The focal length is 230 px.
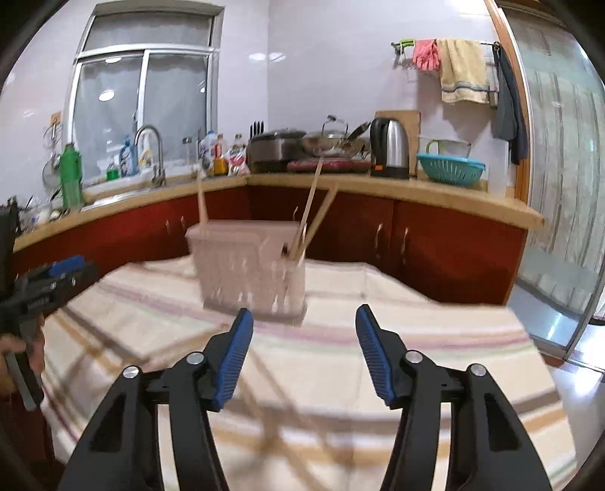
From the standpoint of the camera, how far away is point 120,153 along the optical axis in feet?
3.09

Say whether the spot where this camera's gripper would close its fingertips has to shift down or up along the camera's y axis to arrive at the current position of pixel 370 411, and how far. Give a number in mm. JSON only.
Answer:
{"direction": "down", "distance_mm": 132}

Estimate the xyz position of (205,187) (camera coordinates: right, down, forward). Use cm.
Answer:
(-41.3, -28.2, 88.8)

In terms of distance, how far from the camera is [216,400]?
61 millimetres

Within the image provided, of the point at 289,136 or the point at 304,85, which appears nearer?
the point at 289,136

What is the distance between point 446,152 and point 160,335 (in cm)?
102.8

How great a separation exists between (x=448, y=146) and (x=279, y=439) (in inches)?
38.52

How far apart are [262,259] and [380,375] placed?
0.25 meters

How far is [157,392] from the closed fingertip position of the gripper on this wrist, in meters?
0.09

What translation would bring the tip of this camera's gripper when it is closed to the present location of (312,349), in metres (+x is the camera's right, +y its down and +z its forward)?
(0.011, 0.094, 0.171)

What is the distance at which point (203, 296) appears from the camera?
1.238 feet

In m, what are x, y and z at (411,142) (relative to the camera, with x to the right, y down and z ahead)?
(0.509, -0.529, 0.910)

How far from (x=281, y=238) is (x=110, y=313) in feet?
1.29

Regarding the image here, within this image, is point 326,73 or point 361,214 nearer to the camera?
point 361,214

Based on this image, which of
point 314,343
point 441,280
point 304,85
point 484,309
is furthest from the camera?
point 304,85

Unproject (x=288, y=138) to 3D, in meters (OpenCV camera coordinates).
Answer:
(-0.076, -0.584, 1.058)

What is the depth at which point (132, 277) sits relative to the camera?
0.49 meters

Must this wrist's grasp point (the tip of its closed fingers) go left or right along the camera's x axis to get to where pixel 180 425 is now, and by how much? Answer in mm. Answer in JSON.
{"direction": "left", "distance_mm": 35}

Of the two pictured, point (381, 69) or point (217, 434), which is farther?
point (381, 69)

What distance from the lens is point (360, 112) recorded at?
42.72 inches

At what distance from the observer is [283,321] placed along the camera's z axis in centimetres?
34.9

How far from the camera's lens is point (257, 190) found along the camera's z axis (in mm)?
1012

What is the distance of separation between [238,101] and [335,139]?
102.3cm

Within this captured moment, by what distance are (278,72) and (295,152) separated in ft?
3.09

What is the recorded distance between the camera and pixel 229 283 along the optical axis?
0.34 m

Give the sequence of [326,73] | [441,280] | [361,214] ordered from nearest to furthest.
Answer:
1. [441,280]
2. [361,214]
3. [326,73]

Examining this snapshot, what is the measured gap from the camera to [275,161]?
1.08 metres
